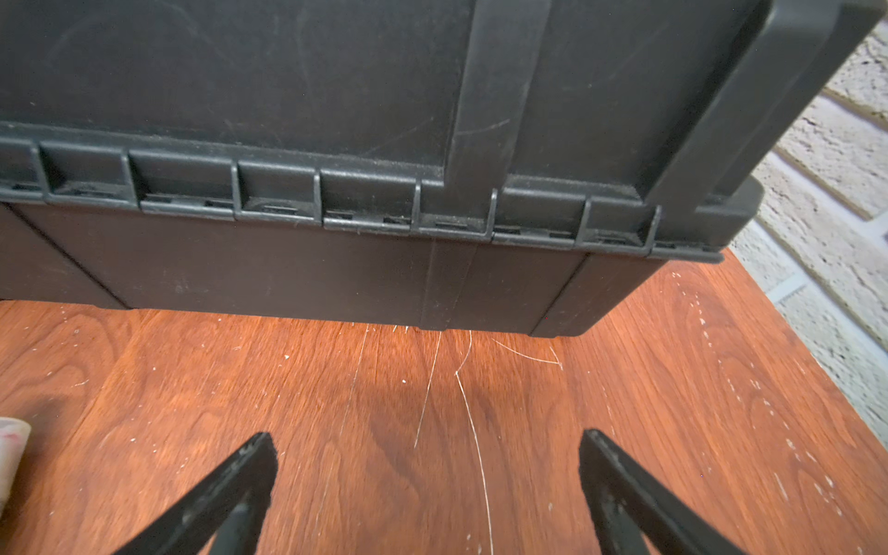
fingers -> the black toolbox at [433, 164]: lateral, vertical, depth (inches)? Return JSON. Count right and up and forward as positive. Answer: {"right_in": 0, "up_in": 3, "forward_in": 2}
